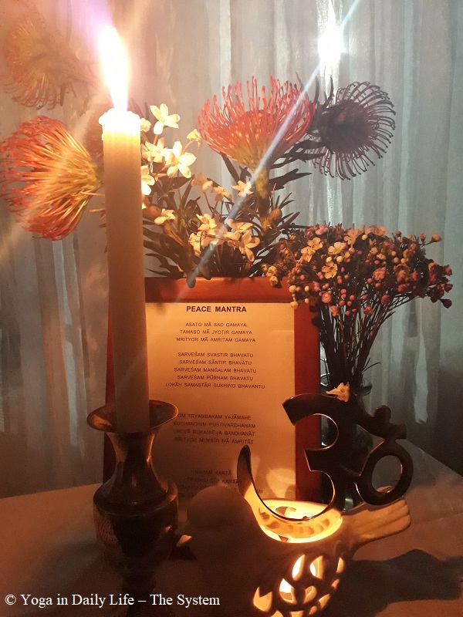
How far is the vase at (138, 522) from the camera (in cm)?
32.4
